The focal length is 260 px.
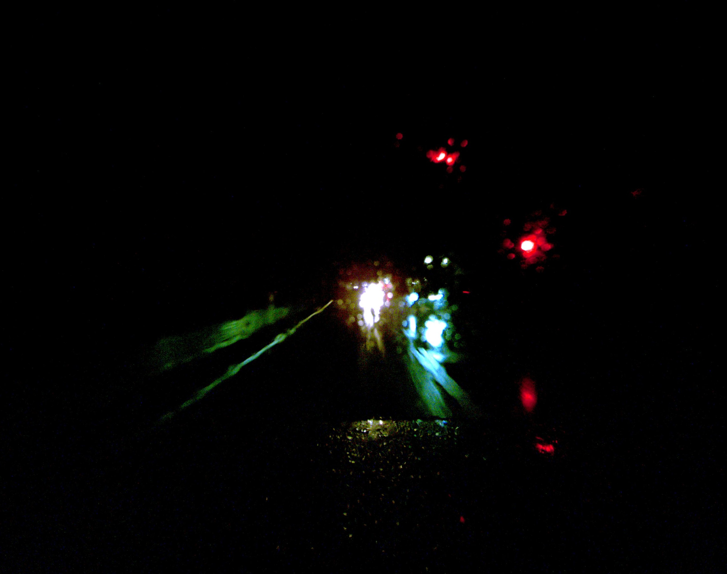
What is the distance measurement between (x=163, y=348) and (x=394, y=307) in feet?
161

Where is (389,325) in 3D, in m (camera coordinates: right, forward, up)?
(1.01, 10.43, -1.44)

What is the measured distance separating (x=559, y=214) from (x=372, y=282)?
1516 inches

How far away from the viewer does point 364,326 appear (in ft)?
33.5

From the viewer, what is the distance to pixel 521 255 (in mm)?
10514

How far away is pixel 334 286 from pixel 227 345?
55040mm

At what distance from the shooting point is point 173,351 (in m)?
4.30

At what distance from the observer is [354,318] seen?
12.7 meters

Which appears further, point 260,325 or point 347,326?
point 347,326

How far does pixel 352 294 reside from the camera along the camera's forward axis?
123ft

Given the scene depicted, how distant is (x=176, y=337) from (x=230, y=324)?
190 cm

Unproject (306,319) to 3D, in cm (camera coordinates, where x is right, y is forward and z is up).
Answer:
(-274, 1209, -139)

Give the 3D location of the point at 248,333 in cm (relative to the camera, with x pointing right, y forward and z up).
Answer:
(-326, 718, -123)

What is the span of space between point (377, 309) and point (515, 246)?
27.5m

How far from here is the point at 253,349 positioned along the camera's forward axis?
6.46 metres

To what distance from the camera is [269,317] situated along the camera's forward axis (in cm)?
874

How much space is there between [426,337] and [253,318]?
212 inches

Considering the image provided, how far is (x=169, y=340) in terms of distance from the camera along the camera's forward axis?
424cm

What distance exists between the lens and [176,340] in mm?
4390
